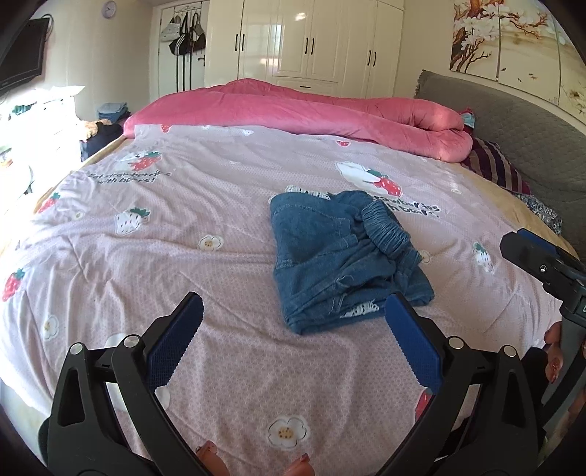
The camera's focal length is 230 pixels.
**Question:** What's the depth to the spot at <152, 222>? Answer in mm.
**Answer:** It's 297 millimetres away.

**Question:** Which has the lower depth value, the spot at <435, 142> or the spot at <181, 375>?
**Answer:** Pretty sure it's the spot at <181, 375>.

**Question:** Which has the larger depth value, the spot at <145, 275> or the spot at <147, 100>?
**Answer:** The spot at <147, 100> is more distant.

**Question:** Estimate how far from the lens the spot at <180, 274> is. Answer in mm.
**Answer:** The spot at <180, 274> sits about 237 millimetres away.

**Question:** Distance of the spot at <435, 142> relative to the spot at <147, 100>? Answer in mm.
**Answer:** Estimated: 3488 millimetres.

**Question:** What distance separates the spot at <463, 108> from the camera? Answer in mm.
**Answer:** It's about 1160 millimetres away.

